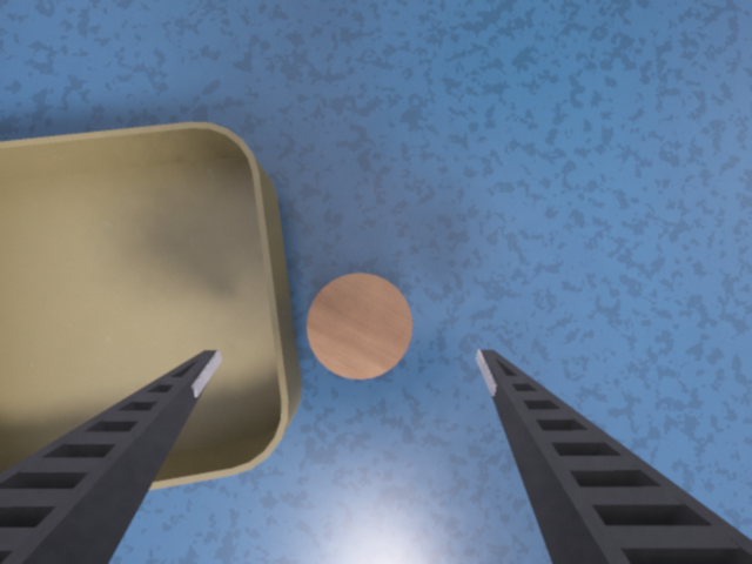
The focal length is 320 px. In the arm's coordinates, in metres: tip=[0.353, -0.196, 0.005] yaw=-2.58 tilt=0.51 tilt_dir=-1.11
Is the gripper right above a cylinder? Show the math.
Cylinder: pixel (360, 326)
Spot straight below the gripper: (349, 352)
Gap right in the image ≈ 0.004 m
Gap up in the image ≈ 0.009 m
Image right, in the arm's axes = (cos(yaw), sin(yaw)) = (cos(-2.58), sin(-2.58)) = (-0.846, -0.533)
Image up, in the arm's axes = (-sin(yaw), cos(yaw)) = (0.533, -0.846)
Move = gap right × image right + gap up × image up = 0.004 × (-0.846, -0.533) + 0.009 × (0.533, -0.846) = (0.001, -0.010) m
Target = tip + move = (0.353, -0.196) + (0.001, -0.010) = (0.354, -0.206) m
Distance to move = √(0.001² + (-0.010)²) = 0.010 m
Lined up (within 0.02 m)? 0.010 < 0.02, so yes
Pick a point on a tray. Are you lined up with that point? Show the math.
Tray: pixel (143, 290)
Spot straight below the gripper: (349, 352)
Gap right in the image ≈ -0.087 m
Gap up in the image ≈ 0.023 m
Image right, in the arm's axes = (cos(yaw), sin(yaw)) = (cos(-2.58), sin(-2.58)) = (-0.846, -0.533)
Image up, in the arm's axes = (-sin(yaw), cos(yaw)) = (0.533, -0.846)
Move = gap right × image right + gap up × image up = -0.087 × (-0.846, -0.533) + 0.023 × (0.533, -0.846) = (0.086, 0.027) m
Target = tip + move = (0.353, -0.196) + (0.086, 0.027) = (0.439, -0.169) m
Distance to move = √(0.086² + 0.027²) = 0.090 m
Lined up (within 0.02 m)? 0.090 ≥ 0.02, so no
